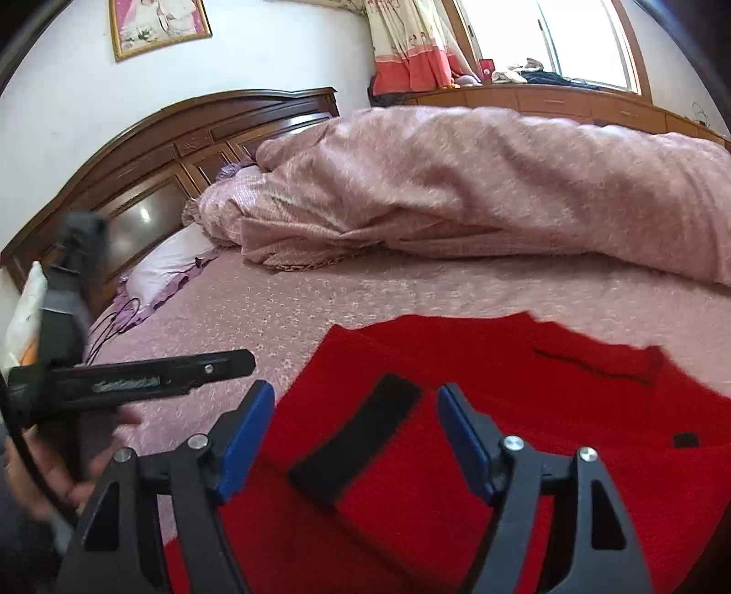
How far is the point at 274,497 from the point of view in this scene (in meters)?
0.165

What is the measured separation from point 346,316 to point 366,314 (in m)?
0.023

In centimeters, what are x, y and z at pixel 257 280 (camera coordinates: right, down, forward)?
(-17.1, -5.6, 47.7)

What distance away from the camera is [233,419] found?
0.084m

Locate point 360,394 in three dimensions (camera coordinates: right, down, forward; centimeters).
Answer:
(0.6, 6.5, 21.7)

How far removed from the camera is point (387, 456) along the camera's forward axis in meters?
0.169

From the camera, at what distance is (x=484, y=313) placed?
0.848 feet

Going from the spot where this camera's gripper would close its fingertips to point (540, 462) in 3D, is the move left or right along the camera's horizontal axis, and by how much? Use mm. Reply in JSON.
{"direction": "right", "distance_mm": 50}

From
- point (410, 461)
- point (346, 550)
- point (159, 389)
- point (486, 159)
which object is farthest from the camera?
point (486, 159)

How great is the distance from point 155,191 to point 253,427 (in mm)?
1250

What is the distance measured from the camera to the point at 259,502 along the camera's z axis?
164 millimetres

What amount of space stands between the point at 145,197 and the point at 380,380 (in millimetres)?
1212

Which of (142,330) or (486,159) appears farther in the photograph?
(142,330)

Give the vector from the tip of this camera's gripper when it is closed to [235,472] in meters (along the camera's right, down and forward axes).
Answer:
(-0.037, 0.012, -0.060)

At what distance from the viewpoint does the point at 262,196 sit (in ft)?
1.592

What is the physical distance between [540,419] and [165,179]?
136.8 cm

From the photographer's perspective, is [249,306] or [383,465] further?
[249,306]

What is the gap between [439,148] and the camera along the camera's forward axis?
10.78 inches

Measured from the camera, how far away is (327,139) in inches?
16.41

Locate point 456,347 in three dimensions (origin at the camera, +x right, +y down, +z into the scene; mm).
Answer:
(88, 30, 227)

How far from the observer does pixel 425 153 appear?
11.29 inches

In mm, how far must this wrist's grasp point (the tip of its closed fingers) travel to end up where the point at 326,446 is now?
86

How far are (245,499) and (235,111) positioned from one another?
1600 mm

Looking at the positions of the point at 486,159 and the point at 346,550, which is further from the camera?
the point at 486,159

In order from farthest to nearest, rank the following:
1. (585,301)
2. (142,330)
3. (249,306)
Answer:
(142,330)
(249,306)
(585,301)

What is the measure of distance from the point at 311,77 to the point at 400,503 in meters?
2.124

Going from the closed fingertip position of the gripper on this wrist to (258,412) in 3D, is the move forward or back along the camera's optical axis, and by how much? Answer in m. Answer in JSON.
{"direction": "back", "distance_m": 0.034}
